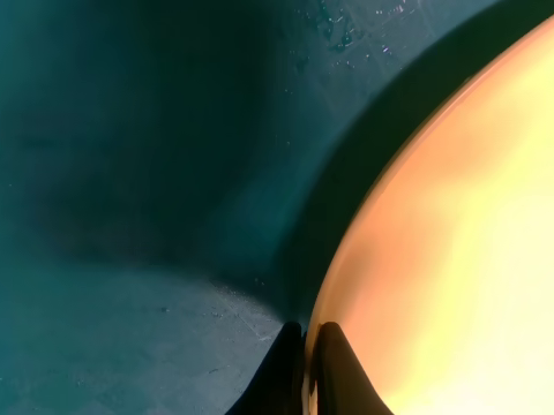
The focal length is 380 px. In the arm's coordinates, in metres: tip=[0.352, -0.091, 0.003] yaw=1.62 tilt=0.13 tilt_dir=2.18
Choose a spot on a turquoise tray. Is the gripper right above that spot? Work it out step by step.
Turquoise tray: pixel (79, 173)
Where the gripper would land: (303, 321)
Gap right in the picture ≈ -0.049 m
Gap up in the picture ≈ 0.043 m
Picture right, in the arm's axes = (cos(yaw), sin(yaw)) = (cos(1.62), sin(1.62)) = (-0.049, 0.999)
Picture up, in the arm's axes = (-sin(yaw), cos(yaw)) = (-0.999, -0.049)
Move = gap right · picture right + gap up · picture up = -0.049 · (-0.049, 0.999) + 0.043 · (-0.999, -0.049) = (-0.041, -0.051) m
New position = tip + move = (0.352, -0.091) + (-0.041, -0.051) = (0.311, -0.142) m
Distance to move = √((-0.041)² + (-0.051)²) = 0.065 m
Lined up (within 0.02 m)? 0.065 ≥ 0.02, so no
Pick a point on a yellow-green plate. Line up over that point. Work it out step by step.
Yellow-green plate: pixel (516, 232)
Where the gripper would land: (303, 321)
Gap right in the picture ≈ 0.059 m
Gap up in the picture ≈ 0.023 m
Picture right, in the arm's axes = (cos(yaw), sin(yaw)) = (cos(1.62), sin(1.62)) = (-0.049, 0.999)
Picture up, in the arm's axes = (-sin(yaw), cos(yaw)) = (-0.999, -0.049)
Move = gap right · picture right + gap up · picture up = 0.059 · (-0.049, 0.999) + 0.023 · (-0.999, -0.049) = (-0.026, 0.058) m
New position = tip + move = (0.352, -0.091) + (-0.026, 0.058) = (0.326, -0.033) m
Distance to move = √((-0.026)² + 0.058²) = 0.064 m
Lined up already (within 0.02 m)? 0.064 ≥ 0.02, so no
